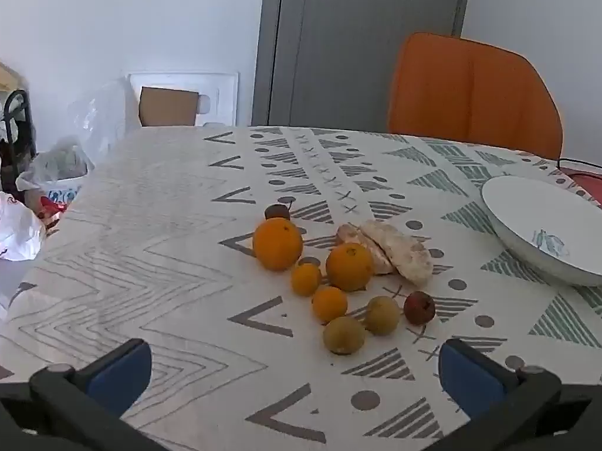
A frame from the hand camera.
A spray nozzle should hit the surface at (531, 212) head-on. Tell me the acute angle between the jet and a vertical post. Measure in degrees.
24
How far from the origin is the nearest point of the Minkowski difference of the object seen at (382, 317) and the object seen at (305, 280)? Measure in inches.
1.7
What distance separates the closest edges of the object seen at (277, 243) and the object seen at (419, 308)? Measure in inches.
3.6
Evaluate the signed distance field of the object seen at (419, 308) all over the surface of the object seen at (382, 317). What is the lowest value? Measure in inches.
0.5
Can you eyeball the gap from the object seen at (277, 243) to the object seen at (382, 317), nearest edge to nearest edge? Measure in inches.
2.9
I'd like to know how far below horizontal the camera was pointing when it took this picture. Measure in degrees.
32
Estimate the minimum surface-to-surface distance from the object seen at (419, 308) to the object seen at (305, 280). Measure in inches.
2.6
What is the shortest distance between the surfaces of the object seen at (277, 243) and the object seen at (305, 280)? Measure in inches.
0.6
